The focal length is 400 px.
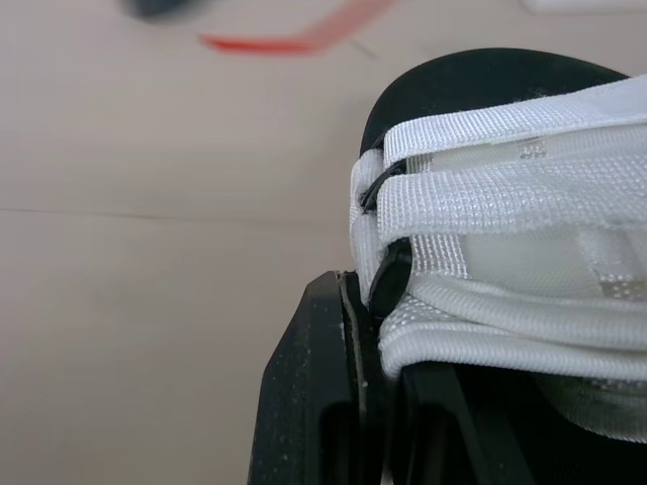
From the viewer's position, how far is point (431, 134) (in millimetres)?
82

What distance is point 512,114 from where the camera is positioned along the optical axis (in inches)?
3.30

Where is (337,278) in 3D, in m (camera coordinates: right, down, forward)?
(0.002, 0.007, 0.079)

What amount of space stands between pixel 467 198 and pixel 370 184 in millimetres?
22

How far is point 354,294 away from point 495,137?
43mm

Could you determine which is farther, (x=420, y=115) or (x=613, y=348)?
(x=420, y=115)

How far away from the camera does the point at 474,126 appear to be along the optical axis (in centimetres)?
8.2

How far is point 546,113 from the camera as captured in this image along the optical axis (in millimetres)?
83

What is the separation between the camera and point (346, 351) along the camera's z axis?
60 mm

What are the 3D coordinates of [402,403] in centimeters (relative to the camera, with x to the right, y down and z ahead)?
(1.1, 2.3, 5.7)

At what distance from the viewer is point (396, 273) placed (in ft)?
0.215

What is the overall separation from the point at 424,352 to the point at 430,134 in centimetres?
4.6

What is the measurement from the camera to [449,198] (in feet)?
0.230

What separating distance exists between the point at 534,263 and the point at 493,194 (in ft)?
0.045

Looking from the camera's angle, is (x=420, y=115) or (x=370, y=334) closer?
(x=370, y=334)

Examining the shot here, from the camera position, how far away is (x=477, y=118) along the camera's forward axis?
84 millimetres

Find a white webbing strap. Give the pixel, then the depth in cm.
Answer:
(504, 201), 6.8 cm
